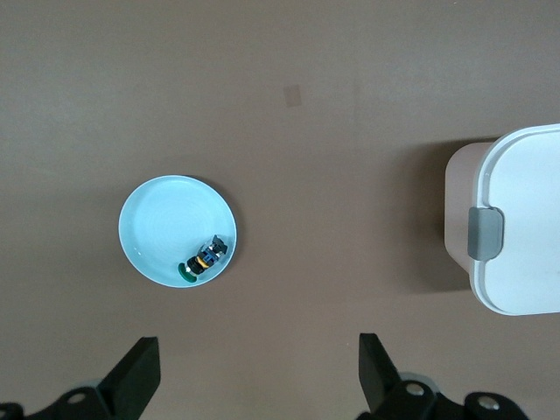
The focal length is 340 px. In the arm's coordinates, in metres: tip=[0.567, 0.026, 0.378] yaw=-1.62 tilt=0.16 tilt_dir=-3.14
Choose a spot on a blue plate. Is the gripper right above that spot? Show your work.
Blue plate: at (162, 214)
Spot straight below the gripper: (274, 193)
Gap right in the image ≈ -0.180 m
Gap up in the image ≈ -0.031 m
Image right, in the arm's axes = (cos(yaw), sin(yaw)) = (cos(-1.62), sin(-1.62)) = (-0.049, -0.999)
Image up, in the arm's axes = (-sin(yaw), cos(yaw)) = (0.999, -0.049)
Move = gap right * image right + gap up * image up = -0.180 * (-0.049, -0.999) + (-0.031) * (0.999, -0.049) = (-0.022, 0.181) m
New position = tip + move = (0.567, 0.026) + (-0.022, 0.181) = (0.545, 0.207) m
Length of the move = sqrt((-0.022)^2 + 0.181^2) = 0.182 m
Lined up (within 0.02 m)? 0.182 >= 0.02, so no
